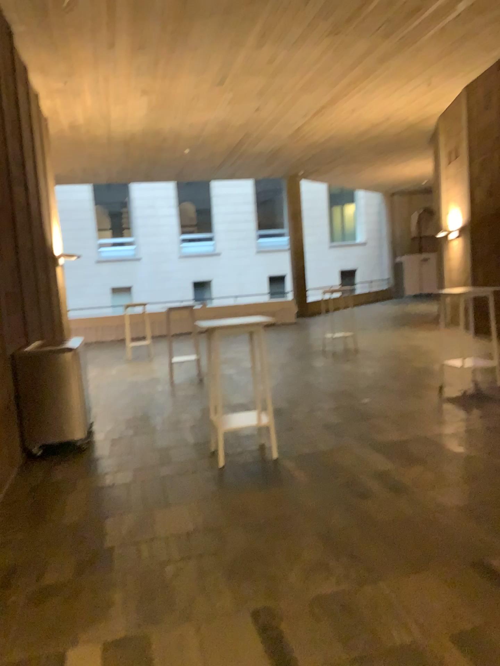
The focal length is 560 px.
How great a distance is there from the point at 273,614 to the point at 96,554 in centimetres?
123

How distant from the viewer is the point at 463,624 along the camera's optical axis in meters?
2.36

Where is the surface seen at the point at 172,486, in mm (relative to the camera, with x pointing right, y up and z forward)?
(-584, -1221, 4223)

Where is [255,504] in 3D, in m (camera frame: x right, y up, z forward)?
(0.04, -1.22, 3.78)

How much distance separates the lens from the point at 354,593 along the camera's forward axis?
2.64 m

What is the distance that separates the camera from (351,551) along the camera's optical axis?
3.05 metres

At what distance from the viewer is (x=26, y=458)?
5.00 metres

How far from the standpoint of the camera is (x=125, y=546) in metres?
3.30

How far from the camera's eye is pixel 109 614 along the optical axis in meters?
2.62

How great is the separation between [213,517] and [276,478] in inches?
29.7

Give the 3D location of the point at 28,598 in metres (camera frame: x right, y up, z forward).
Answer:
(-1.12, -1.39, 2.84)

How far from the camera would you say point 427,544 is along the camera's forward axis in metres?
3.06

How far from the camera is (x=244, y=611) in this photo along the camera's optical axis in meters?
2.56

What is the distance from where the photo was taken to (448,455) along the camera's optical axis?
173 inches
